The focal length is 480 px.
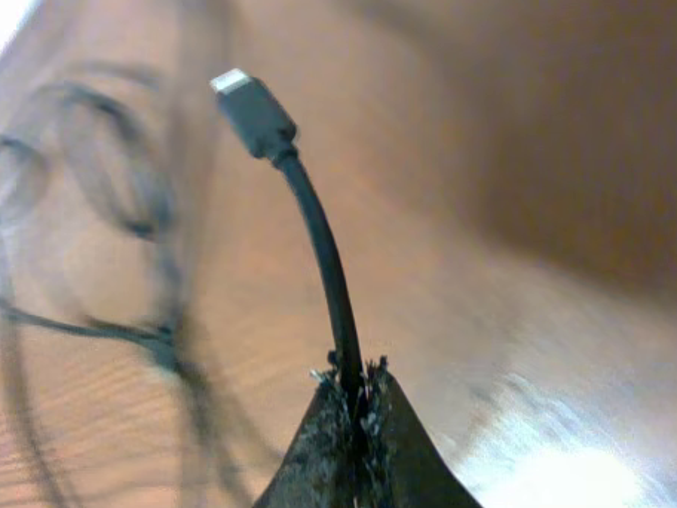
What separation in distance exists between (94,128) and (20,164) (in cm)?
8.7

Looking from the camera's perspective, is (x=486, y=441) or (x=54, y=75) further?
(x=54, y=75)

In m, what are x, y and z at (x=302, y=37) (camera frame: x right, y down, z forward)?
(-0.015, -0.088, 0.194)

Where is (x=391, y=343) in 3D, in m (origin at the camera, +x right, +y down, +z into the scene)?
(0.019, 0.032, 0.171)

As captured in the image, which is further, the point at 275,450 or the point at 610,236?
the point at 275,450

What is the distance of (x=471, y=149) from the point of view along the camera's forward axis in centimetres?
15.6

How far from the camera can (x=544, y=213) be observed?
144 mm

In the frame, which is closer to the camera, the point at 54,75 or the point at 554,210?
the point at 554,210

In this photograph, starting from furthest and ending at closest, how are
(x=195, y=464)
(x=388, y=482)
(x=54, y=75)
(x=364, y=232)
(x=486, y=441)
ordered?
(x=54, y=75) > (x=195, y=464) > (x=364, y=232) > (x=486, y=441) > (x=388, y=482)

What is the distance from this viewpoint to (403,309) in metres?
0.169

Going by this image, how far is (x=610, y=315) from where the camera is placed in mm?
134

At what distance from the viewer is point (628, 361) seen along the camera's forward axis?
13.2 centimetres

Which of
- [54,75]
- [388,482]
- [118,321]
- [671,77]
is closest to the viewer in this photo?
[388,482]

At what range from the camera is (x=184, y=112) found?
0.232m

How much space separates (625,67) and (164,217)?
0.201 m

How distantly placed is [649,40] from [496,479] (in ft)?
0.446

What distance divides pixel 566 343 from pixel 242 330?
0.424ft

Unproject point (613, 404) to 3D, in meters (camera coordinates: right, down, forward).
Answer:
(0.077, 0.042, 0.133)

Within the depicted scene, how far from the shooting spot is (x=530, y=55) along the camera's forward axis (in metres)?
0.146

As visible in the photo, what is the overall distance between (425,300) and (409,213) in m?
0.031

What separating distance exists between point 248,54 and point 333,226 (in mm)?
89

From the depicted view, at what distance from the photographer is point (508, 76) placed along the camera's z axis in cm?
15.0

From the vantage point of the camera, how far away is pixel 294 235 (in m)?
0.195
